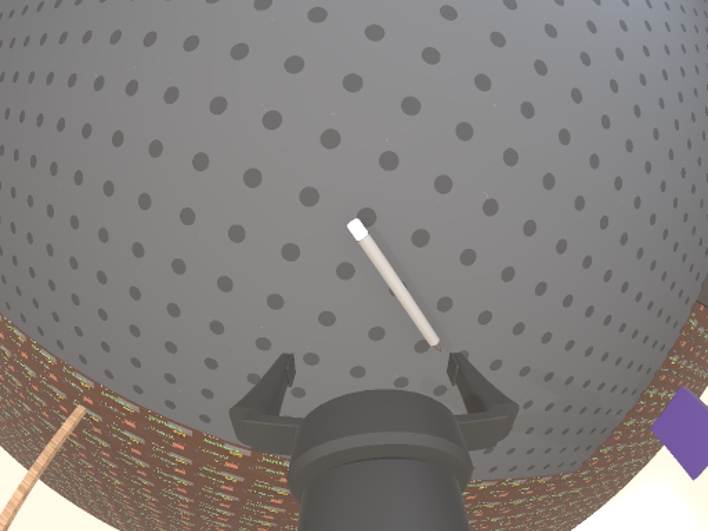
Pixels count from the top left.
| the pen at x=393, y=281 to the point at x=542, y=93 straight line | 197 mm |
| camera depth of the point at x=629, y=382 | 309 mm |
| camera range to the pen at x=393, y=281 | 221 mm |
| the point at x=457, y=179 camera distance | 208 mm |
| the point at x=542, y=93 depth | 185 mm |
| the point at x=103, y=98 distance from lens | 168 mm |
